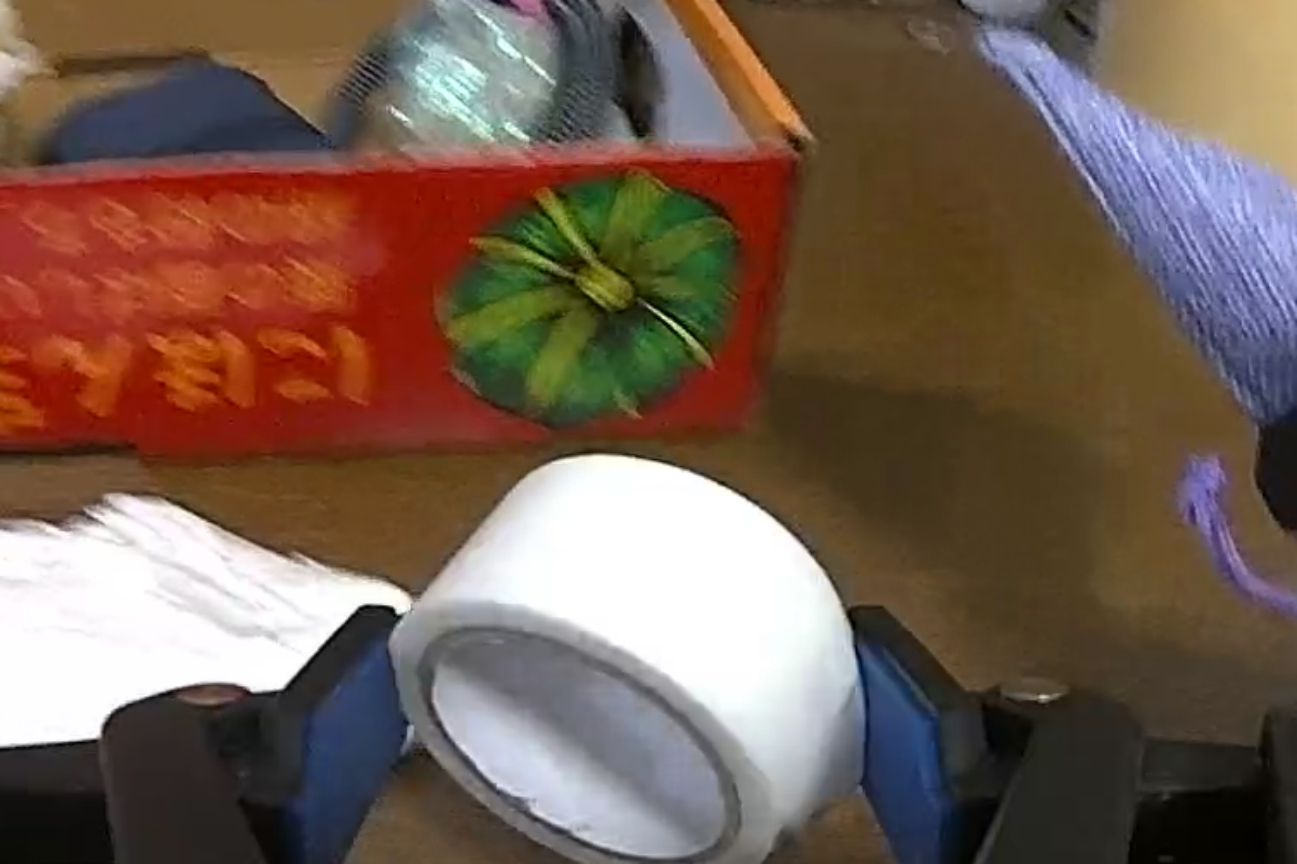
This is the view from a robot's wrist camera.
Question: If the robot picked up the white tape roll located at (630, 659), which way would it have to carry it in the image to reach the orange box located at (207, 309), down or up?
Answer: Up

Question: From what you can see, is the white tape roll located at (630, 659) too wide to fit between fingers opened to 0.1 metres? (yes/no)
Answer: No

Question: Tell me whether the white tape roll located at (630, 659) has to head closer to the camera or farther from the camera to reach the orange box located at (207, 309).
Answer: Farther

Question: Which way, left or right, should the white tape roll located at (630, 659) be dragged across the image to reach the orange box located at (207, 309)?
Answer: Left

